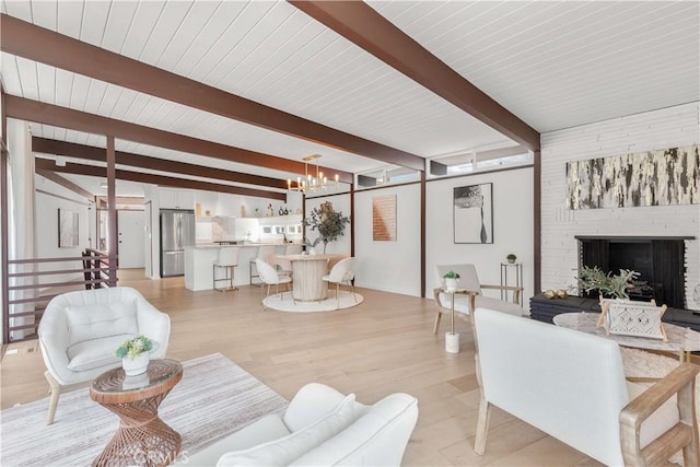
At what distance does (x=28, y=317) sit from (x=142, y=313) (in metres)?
2.93

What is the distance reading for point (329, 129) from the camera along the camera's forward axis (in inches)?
191

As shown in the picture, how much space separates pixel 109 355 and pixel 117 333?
0.49 meters

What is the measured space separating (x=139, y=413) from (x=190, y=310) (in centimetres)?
404

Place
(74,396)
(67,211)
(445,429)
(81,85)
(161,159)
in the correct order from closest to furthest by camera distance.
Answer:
(445,429), (74,396), (81,85), (161,159), (67,211)

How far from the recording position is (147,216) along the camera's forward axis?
10.0m

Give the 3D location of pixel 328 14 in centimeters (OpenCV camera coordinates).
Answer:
(-13, -134, 205)

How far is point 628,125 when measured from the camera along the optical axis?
13.4ft

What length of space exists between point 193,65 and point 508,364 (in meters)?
3.54

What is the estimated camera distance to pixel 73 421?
2.29 meters

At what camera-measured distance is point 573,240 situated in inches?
179

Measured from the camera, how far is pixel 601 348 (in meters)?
1.28

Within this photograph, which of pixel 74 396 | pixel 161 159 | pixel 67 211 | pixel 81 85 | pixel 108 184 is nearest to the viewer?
pixel 74 396

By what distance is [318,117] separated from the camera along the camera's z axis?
4.46 metres

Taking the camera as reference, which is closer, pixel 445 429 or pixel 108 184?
pixel 445 429

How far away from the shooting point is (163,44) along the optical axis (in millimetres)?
2840

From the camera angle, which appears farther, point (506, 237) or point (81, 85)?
point (506, 237)

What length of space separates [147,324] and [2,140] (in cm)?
311

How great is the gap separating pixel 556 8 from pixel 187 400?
3.86m

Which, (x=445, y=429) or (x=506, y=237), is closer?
(x=445, y=429)

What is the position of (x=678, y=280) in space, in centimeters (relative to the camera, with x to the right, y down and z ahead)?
(365, 52, 371)

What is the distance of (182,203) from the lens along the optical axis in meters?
9.87

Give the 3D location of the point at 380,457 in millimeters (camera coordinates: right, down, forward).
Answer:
(77, 574, 855)
